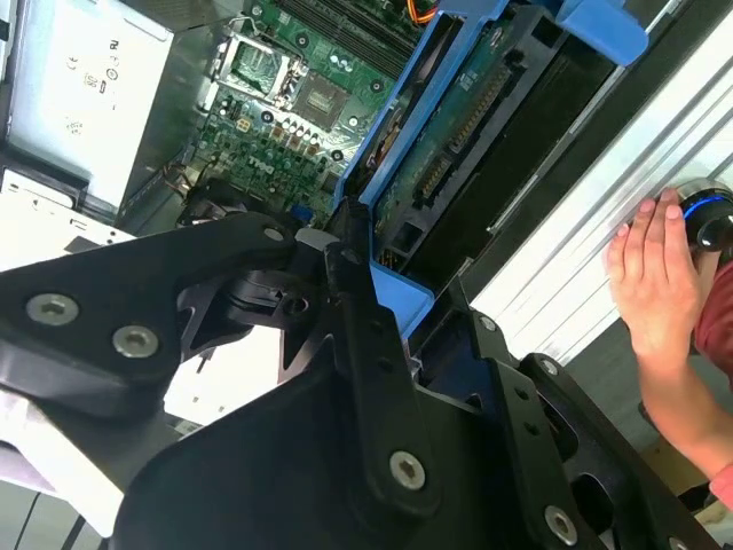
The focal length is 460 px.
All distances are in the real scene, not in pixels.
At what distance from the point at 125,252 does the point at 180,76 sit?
11.09 inches

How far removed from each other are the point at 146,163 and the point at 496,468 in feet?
1.110

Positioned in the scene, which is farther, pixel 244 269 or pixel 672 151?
pixel 672 151

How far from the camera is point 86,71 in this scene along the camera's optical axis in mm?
274

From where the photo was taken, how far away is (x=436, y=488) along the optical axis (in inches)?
2.46

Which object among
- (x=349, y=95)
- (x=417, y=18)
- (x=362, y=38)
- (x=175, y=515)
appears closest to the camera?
(x=175, y=515)

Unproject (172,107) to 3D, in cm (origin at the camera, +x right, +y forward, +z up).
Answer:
(-14.1, 33.2, 12.2)

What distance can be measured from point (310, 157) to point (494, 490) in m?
0.409

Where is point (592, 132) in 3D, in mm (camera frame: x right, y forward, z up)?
(140, 276, 86)

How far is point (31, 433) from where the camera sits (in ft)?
0.206

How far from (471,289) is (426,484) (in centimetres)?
28.4

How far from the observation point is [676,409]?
604 mm

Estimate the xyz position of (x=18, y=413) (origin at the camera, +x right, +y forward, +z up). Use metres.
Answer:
(-0.048, 0.062, -0.019)

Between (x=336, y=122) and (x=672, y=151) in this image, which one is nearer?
(x=336, y=122)

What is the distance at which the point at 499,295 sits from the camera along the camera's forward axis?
1.839 feet

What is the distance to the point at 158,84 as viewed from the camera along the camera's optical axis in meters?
0.279

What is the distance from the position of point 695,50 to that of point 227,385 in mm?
659

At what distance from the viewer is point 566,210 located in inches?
19.62

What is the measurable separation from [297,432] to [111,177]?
30.6cm

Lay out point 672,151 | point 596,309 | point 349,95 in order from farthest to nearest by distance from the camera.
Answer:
point 596,309, point 672,151, point 349,95

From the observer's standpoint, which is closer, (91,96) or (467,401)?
(467,401)

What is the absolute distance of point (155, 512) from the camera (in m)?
0.052

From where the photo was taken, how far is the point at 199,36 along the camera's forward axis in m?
0.315
